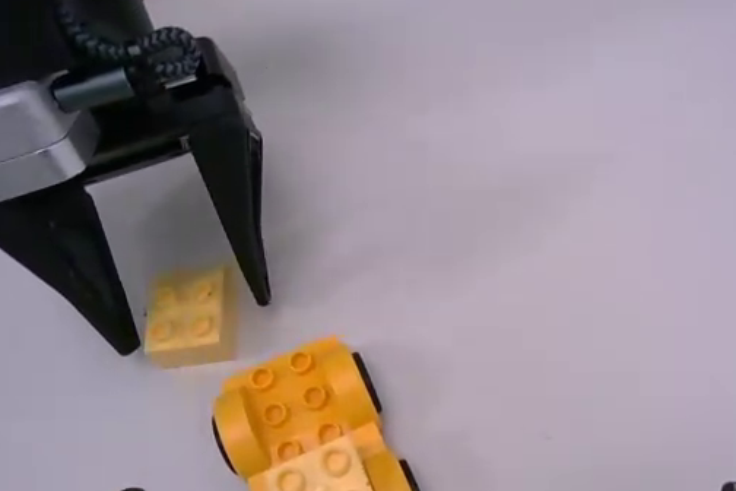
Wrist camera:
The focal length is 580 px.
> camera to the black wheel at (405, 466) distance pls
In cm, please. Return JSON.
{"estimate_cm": 20.8}
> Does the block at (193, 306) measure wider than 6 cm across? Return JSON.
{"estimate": false}
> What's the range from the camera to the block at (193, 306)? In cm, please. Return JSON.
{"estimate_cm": 24.4}
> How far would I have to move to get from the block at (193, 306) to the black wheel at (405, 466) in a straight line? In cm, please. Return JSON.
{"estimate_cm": 11.5}
